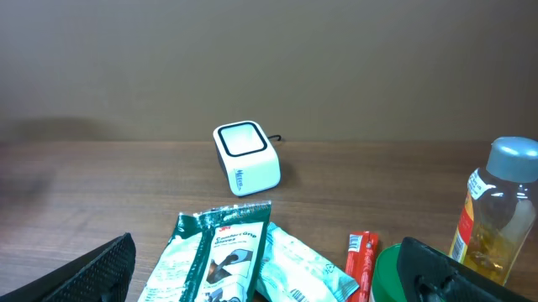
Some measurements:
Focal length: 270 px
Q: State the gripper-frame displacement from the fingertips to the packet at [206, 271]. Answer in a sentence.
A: Relative to the gripper's fingertips, the packet at [206, 271] is positioned 6.4 centimeters left, 16.3 centimeters down and 13.4 centimeters forward.
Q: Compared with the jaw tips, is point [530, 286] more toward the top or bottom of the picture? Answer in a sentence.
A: Point [530, 286] is closer to the bottom edge than the jaw tips.
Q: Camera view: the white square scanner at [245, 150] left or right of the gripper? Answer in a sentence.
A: In the photo, the white square scanner at [245, 150] is found to the left of the gripper.
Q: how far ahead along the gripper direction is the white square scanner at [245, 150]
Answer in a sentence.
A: Measured along the approach axis, the fingertips are short of the white square scanner at [245, 150] by 34.2 centimeters.
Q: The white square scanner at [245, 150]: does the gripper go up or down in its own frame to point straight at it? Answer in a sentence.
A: For pointing at the white square scanner at [245, 150], the required vertical shift in the gripper frame is down.
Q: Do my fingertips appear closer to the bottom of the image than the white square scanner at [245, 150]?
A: Yes.
